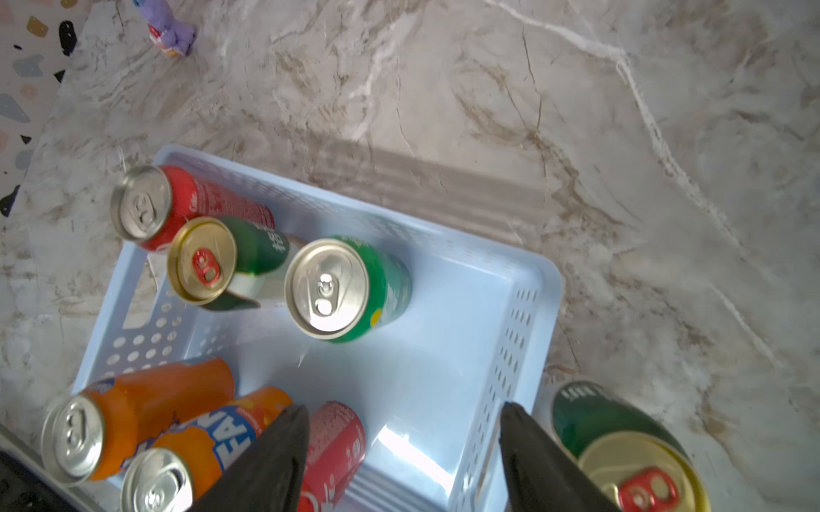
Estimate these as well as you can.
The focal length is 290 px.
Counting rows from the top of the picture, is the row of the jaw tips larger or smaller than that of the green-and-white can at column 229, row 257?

larger

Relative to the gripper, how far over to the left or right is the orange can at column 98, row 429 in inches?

left 8.2 inches

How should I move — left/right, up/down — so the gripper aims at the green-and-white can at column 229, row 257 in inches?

left 4.5 inches, up 0.1 inches

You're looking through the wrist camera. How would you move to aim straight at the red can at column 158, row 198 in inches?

left 7.0 inches, up 1.2 inches

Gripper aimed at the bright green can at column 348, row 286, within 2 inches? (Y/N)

Y

